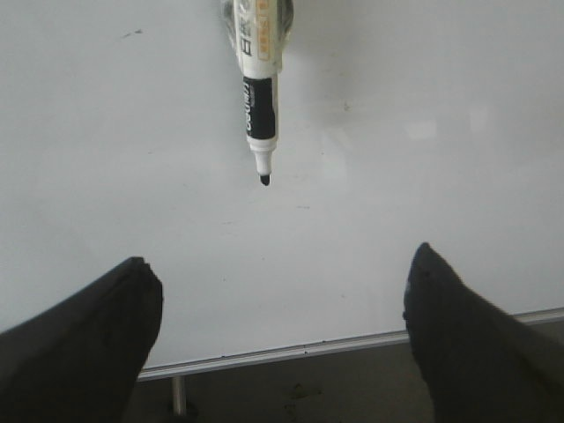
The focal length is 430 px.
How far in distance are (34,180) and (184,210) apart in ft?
0.265

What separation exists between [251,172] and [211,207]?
0.036 m

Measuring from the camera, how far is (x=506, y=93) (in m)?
0.227

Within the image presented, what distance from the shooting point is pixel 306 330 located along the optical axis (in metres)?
0.362

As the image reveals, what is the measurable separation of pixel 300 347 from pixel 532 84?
264 millimetres

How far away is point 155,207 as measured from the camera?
0.842 ft

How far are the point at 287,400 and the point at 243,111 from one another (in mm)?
980

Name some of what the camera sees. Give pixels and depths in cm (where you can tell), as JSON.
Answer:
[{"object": "metal leg", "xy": [178, 406]}, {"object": "board", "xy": [423, 203], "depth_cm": 27.5}]

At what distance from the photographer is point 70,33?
0.187m

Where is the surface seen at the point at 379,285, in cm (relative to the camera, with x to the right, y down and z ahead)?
(7.4, 7.2, 33.0)

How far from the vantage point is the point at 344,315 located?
353 millimetres

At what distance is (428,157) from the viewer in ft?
0.821

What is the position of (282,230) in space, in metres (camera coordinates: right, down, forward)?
(0.000, 0.025, 0.280)

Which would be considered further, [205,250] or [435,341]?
[205,250]

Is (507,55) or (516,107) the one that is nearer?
(507,55)

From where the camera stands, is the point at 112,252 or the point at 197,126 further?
the point at 112,252

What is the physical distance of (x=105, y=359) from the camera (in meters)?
0.081

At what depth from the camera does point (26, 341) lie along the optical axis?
0.070 metres
